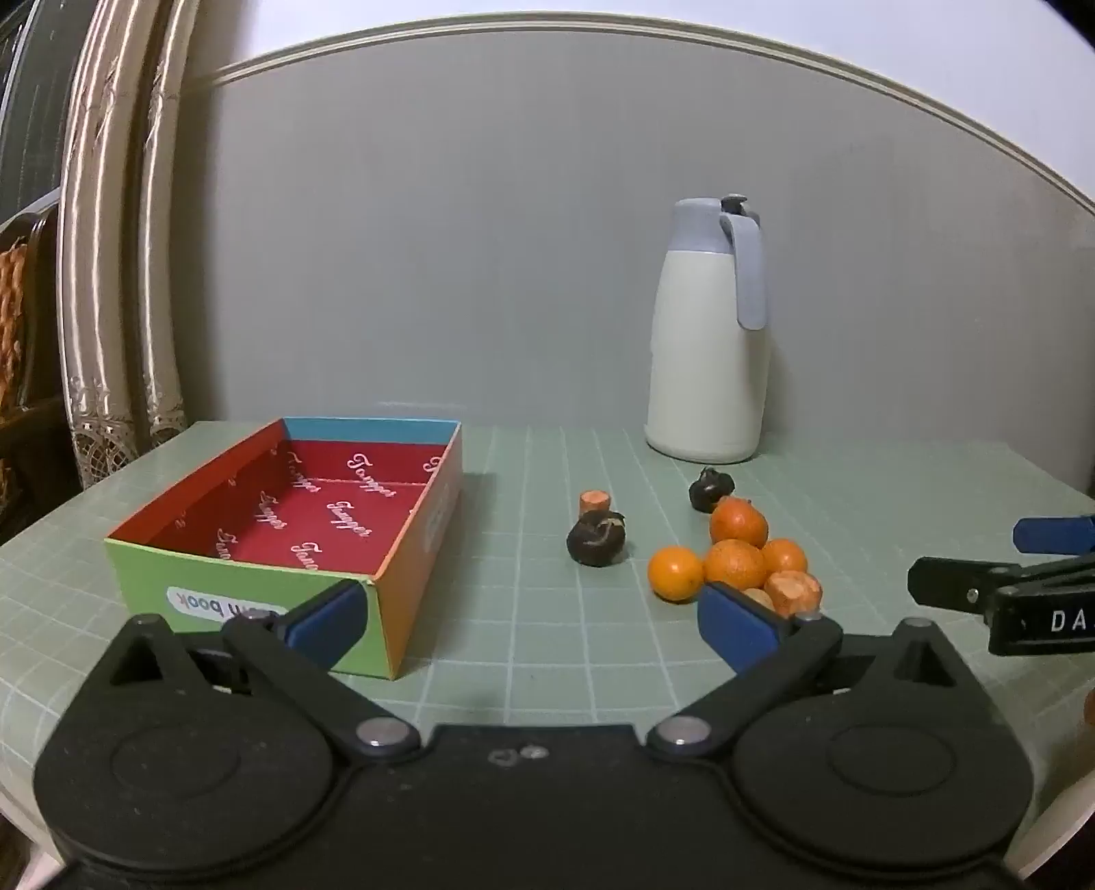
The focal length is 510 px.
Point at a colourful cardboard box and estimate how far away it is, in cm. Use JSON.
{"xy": [313, 502], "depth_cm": 38.0}
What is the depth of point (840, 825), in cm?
3.7
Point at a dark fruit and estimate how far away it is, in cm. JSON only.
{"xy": [712, 486], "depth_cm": 38.1}
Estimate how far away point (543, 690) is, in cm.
21.5
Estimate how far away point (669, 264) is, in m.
0.47
